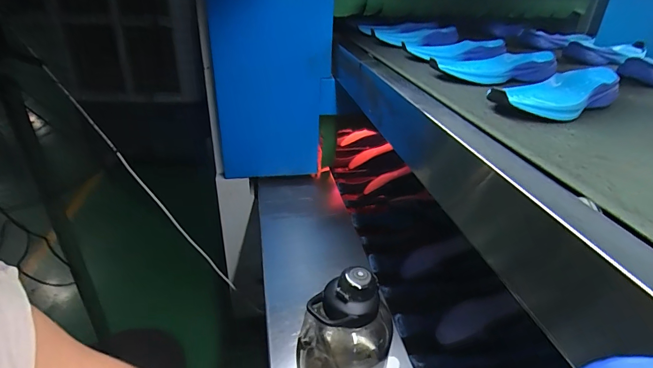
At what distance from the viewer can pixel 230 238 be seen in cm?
117.4

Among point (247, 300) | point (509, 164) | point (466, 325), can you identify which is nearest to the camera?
point (509, 164)

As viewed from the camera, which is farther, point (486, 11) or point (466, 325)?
point (486, 11)

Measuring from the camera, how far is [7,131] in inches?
30.05

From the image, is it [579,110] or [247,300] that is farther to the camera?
[247,300]

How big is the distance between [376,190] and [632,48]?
73.8 centimetres

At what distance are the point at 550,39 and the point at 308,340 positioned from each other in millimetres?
1036

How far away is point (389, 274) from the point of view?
886mm

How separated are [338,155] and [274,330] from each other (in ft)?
2.427

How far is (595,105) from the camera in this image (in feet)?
1.891

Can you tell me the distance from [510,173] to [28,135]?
0.918 meters

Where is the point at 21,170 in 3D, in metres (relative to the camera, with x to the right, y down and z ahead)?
(-0.649, -0.028, 0.801)

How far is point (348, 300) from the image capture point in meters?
0.492

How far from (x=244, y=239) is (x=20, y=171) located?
57.2 cm

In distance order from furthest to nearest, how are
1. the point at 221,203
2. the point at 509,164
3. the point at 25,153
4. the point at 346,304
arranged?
the point at 221,203 → the point at 25,153 → the point at 346,304 → the point at 509,164

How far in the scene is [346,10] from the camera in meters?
0.985

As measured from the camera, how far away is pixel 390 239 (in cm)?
102.0

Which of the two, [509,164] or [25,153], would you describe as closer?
[509,164]

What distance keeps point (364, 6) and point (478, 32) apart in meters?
0.501

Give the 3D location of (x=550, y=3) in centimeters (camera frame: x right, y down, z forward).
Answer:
(69.7, -56.0, 117.1)

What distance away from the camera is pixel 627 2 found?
1079 millimetres

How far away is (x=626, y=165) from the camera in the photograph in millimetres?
411

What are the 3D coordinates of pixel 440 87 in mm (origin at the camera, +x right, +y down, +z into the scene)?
(200, -169, 659)
